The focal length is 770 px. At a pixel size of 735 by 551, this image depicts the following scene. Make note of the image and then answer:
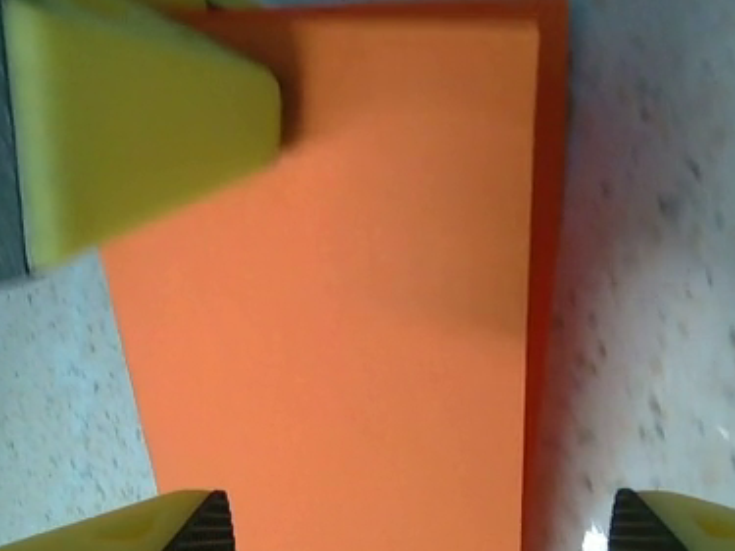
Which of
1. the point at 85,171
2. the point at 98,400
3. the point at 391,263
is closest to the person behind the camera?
the point at 85,171

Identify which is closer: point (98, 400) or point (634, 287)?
point (634, 287)

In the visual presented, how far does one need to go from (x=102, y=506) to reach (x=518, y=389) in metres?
0.22

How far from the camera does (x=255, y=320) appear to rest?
0.477 feet

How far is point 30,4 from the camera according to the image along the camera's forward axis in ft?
0.29

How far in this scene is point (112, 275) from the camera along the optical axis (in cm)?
16.2

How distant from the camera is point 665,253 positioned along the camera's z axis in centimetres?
12.2

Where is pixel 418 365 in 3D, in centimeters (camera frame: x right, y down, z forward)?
(0.9, 1.5, 13.0)

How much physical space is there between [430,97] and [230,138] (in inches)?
1.16

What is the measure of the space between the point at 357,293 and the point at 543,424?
4.4cm

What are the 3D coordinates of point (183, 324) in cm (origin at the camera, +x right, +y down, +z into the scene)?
(-3.7, 1.0, 15.7)

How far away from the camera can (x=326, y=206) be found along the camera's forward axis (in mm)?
126

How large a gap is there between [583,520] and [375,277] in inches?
2.28

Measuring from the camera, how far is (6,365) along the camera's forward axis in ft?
1.20

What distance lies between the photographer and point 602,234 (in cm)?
13.0

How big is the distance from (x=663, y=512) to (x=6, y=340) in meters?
0.35

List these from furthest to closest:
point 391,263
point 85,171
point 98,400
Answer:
point 98,400 → point 391,263 → point 85,171

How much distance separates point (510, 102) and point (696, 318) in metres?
0.05

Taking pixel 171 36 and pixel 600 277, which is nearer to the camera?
pixel 171 36

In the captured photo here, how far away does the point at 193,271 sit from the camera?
149mm

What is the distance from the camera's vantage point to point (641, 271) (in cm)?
12.5

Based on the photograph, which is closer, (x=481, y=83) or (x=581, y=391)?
(x=481, y=83)

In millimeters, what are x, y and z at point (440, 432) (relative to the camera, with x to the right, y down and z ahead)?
(13, 27, 134)
